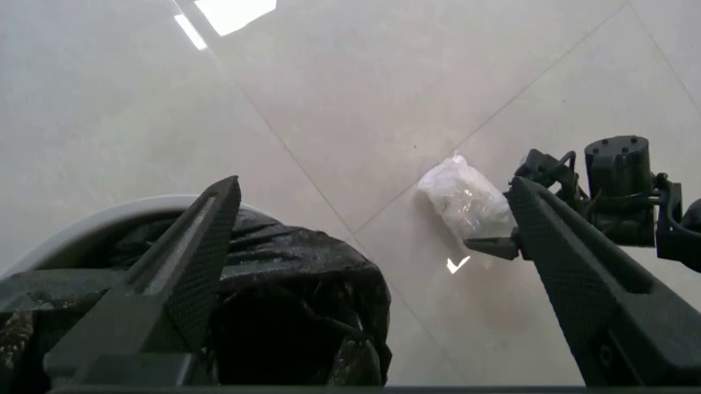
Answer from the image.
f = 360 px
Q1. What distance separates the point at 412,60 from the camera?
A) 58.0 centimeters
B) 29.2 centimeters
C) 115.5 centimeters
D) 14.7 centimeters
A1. A)

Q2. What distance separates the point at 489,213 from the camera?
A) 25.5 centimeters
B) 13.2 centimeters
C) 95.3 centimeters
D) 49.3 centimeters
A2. D)

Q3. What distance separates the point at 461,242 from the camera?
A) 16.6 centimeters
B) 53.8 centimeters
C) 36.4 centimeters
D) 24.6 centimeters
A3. B)

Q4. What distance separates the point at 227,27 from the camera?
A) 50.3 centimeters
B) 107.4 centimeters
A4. A)

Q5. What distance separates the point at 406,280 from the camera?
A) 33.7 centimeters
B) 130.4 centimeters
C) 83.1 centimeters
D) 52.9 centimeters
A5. D)

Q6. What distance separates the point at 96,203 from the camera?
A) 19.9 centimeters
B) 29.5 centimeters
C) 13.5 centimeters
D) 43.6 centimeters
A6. D)

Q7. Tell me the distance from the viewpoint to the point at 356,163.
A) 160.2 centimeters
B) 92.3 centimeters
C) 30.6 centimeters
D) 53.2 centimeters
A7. D)

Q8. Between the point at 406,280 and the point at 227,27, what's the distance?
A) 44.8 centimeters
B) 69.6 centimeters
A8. A)

